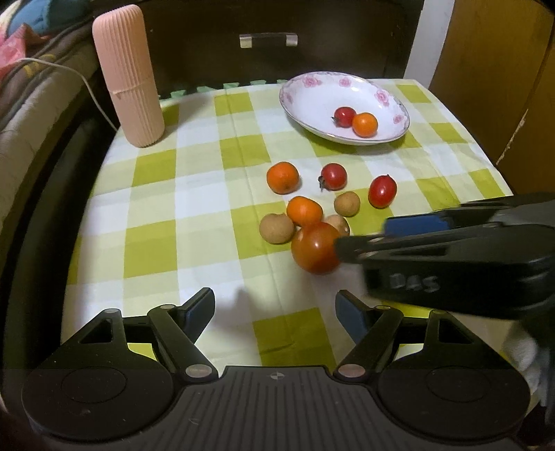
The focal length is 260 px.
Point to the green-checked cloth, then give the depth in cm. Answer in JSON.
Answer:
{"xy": [194, 194], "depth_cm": 26.3}

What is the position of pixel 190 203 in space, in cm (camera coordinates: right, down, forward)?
(-9.0, -3.2, 25.7)

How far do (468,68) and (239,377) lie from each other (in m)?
1.044

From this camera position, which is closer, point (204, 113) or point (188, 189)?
point (188, 189)

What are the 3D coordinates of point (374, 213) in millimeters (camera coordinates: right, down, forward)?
(103, -22, 260)

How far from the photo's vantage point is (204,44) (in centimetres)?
31.8

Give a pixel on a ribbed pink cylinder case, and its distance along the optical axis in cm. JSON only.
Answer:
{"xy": [128, 76], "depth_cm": 20.9}

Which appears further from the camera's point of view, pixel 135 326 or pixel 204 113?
pixel 204 113

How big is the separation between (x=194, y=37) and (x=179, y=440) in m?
0.452

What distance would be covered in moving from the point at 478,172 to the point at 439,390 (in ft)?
1.287

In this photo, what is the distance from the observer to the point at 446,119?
14.18 inches

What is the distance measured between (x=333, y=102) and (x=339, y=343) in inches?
13.11

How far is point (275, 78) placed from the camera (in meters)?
0.395

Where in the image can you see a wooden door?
(496, 69)

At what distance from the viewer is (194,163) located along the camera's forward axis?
11.31 inches

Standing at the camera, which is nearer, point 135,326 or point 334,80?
point 135,326

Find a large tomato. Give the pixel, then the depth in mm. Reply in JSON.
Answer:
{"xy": [316, 248], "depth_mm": 196}

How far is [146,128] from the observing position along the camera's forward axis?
0.279 m

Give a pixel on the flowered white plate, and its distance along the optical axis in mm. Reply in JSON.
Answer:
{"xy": [312, 94], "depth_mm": 354}

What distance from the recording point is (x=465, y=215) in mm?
136

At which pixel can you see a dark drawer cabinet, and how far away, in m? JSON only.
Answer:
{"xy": [267, 38], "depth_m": 0.315}

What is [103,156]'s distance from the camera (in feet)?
0.970

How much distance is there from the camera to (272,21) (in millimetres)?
303
